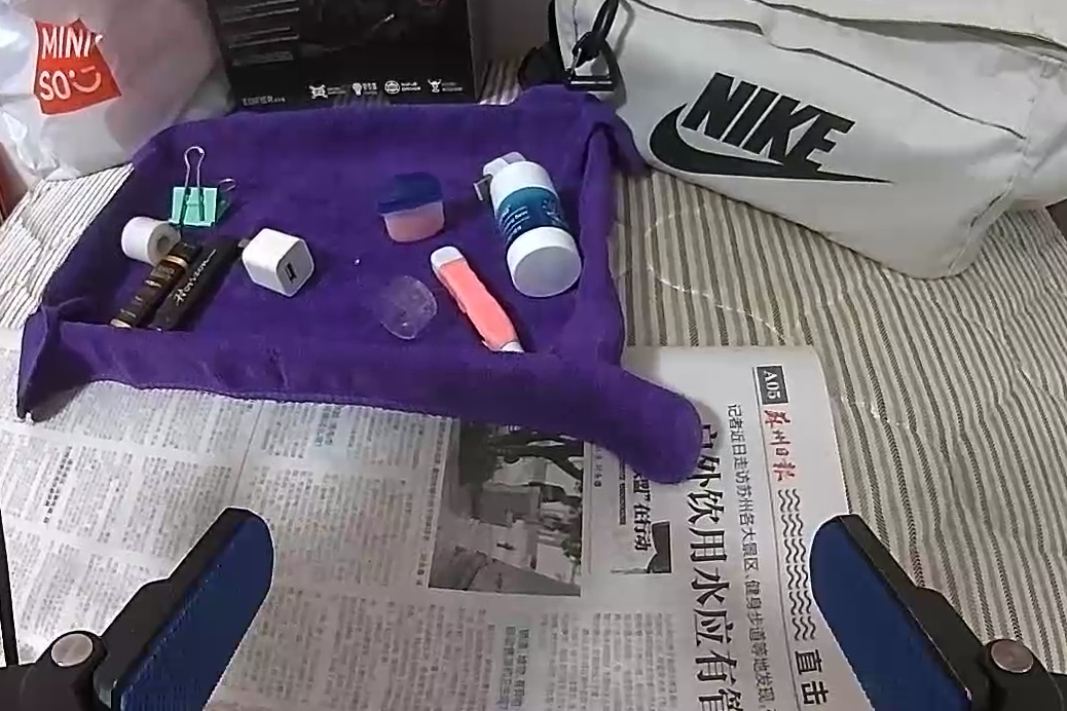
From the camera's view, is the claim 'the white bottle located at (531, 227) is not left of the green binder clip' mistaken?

no

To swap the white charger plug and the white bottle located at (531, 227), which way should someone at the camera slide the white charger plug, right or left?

right

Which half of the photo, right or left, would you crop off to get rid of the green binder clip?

left

